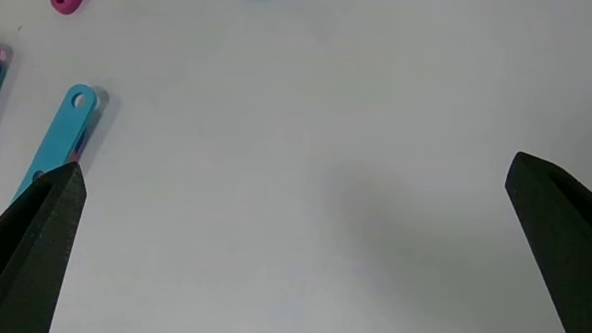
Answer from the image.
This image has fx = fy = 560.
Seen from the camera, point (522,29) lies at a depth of 28.0 cm.
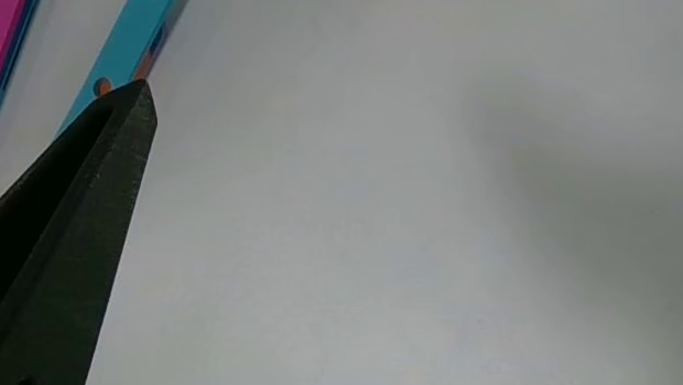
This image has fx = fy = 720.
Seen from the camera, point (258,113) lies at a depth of 30.0 cm.
